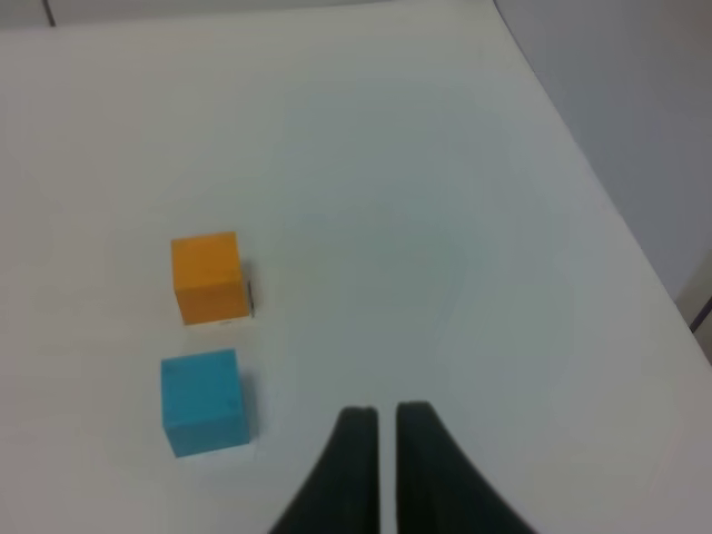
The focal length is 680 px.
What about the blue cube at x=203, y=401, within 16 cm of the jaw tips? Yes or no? No.
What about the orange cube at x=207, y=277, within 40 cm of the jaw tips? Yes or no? Yes.
